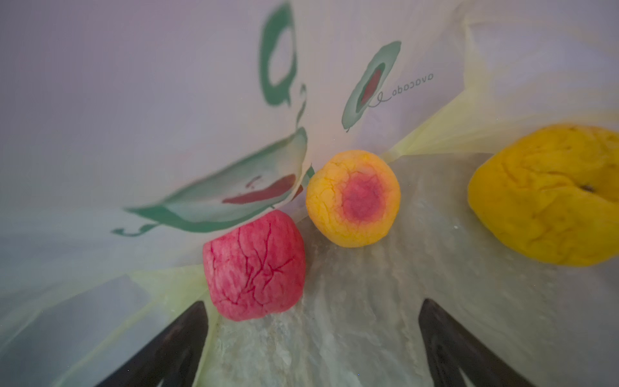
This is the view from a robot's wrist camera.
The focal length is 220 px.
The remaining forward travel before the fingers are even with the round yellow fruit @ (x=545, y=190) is 37 millimeters.
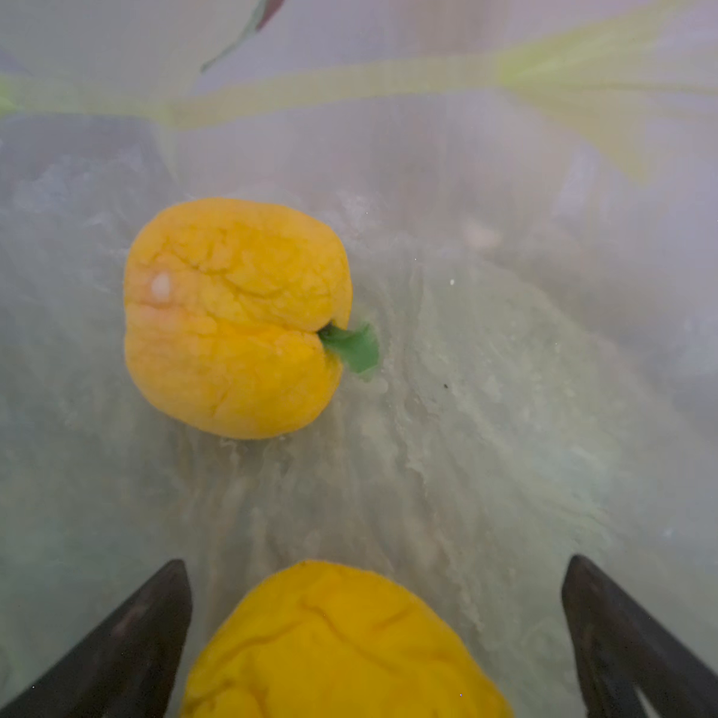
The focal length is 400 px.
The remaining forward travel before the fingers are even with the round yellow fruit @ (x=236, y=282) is 35 millimeters.
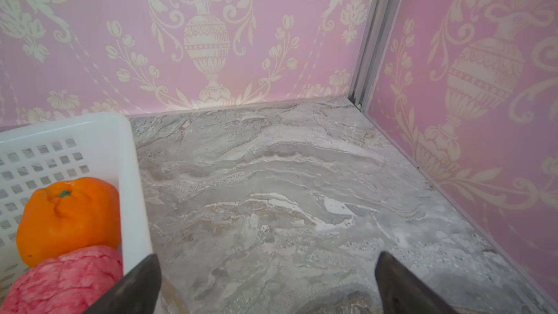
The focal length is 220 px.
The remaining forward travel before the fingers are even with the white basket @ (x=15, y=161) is 106 millimeters.
